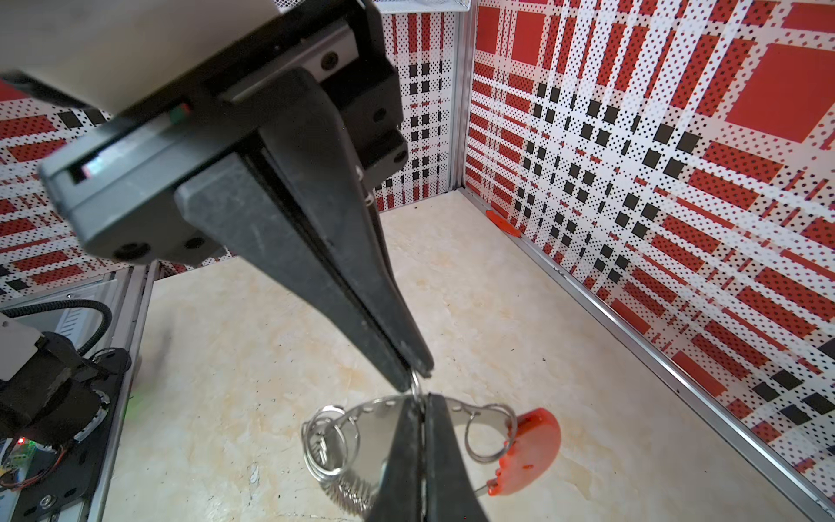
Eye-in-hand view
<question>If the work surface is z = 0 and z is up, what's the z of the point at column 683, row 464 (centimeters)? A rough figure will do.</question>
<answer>It's 0 cm up.</answer>
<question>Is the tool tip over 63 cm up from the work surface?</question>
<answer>No</answer>
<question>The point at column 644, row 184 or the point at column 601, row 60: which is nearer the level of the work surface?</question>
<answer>The point at column 644, row 184 is lower.</answer>
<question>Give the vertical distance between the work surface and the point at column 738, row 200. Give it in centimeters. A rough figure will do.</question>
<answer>It's 23 cm up.</answer>
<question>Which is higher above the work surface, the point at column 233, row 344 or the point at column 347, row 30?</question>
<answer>It's the point at column 347, row 30.</answer>
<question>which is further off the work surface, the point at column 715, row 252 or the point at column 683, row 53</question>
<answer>The point at column 683, row 53 is higher.</answer>
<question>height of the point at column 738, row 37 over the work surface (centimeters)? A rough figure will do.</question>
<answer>It's 37 cm up.</answer>
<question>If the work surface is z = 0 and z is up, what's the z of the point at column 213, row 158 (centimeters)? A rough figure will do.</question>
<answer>Its height is 39 cm.</answer>
